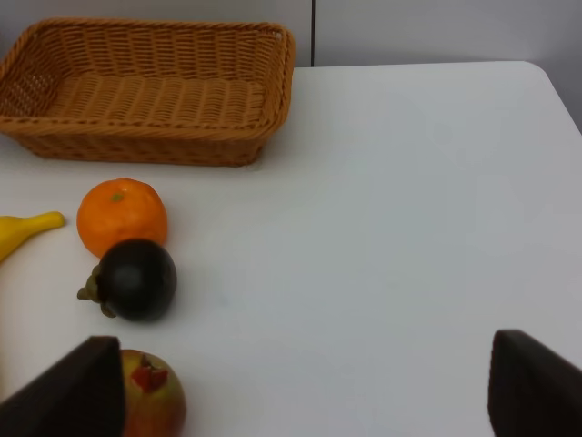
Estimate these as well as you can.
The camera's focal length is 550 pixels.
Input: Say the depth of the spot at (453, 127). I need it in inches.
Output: Approximately 23 in
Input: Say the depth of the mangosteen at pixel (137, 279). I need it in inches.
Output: Approximately 16 in
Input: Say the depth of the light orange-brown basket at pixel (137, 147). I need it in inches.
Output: Approximately 20 in
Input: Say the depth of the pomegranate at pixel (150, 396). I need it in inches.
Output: Approximately 13 in
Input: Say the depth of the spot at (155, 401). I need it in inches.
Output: Approximately 13 in
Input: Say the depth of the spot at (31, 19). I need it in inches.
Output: Approximately 26 in
